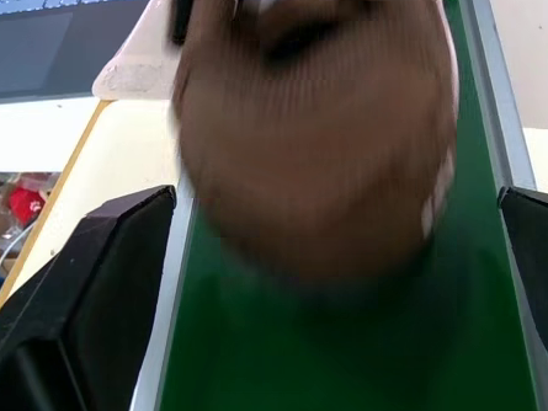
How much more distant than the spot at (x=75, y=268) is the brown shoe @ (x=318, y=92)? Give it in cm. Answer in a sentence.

From the camera, the brown shoe @ (x=318, y=92) is more distant than the spot at (x=75, y=268) by 2.2 cm.

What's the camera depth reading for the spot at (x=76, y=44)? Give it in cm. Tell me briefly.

The spot at (x=76, y=44) sits 40.5 cm from the camera.

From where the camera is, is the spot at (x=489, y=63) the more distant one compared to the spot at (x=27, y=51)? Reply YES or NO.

NO

